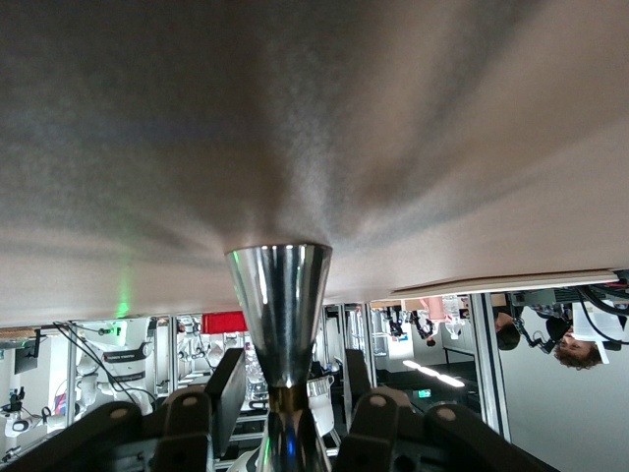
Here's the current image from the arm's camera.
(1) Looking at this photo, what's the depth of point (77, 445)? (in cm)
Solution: 9.5 centimeters.
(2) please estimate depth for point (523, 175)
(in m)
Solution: 0.077 meters.
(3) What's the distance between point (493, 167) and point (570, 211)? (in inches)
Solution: 2.4 inches.
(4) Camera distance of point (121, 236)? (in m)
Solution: 0.100 meters.
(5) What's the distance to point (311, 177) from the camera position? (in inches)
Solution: 2.7 inches.
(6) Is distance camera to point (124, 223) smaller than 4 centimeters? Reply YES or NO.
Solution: NO.
